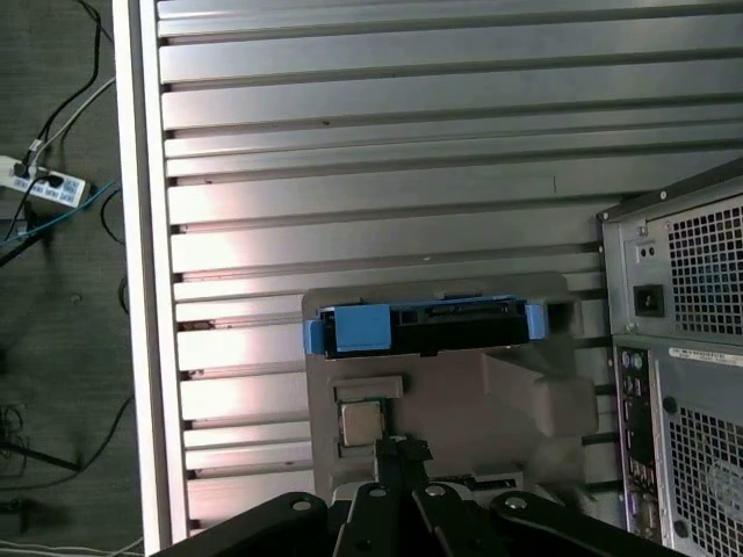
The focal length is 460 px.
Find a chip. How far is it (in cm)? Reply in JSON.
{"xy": [361, 424], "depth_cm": 35.4}
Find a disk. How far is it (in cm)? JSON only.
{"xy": [425, 326], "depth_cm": 22.3}
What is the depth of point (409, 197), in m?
0.384
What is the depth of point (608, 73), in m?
0.393
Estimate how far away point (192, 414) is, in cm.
37.2
